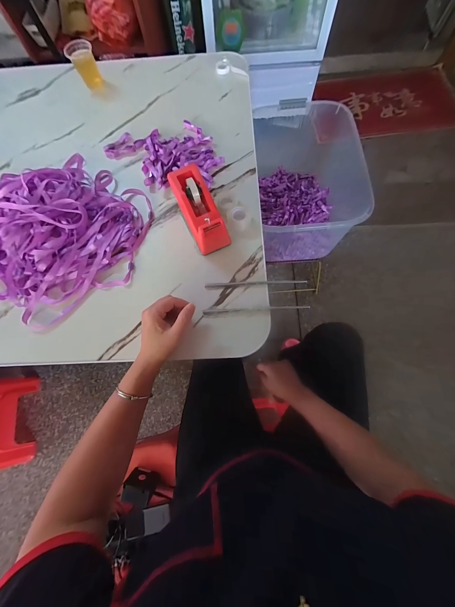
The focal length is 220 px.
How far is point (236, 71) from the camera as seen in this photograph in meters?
0.573

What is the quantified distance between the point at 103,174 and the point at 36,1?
1.444m

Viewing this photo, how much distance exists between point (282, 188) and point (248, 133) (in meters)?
0.428

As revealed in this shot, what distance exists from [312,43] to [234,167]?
4.340ft

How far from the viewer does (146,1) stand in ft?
3.562

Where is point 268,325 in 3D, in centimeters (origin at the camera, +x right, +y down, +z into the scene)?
(7.0, 3.8, 38.2)

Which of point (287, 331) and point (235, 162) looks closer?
point (235, 162)

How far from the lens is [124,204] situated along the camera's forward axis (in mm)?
453

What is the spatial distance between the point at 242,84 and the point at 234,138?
16.8cm

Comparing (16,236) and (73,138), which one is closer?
(16,236)

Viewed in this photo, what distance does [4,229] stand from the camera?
40.5 centimetres

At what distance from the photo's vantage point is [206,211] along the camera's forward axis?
39.1 cm

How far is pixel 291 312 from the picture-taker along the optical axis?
3.684 ft

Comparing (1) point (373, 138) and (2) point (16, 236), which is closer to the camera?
(2) point (16, 236)

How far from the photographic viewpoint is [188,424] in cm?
50.7

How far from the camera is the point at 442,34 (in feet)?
5.308

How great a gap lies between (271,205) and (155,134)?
18.22 inches

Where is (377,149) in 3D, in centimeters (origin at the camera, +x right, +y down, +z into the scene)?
(101.7, -104.3, 151.6)

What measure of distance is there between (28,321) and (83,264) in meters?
0.143

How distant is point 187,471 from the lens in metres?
0.454

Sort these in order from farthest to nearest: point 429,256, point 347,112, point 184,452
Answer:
point 429,256 → point 347,112 → point 184,452

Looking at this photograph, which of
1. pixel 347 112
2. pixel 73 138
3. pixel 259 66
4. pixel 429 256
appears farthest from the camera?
pixel 259 66

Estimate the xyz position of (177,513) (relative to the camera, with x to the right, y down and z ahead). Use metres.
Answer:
(-0.092, 0.388, 0.413)
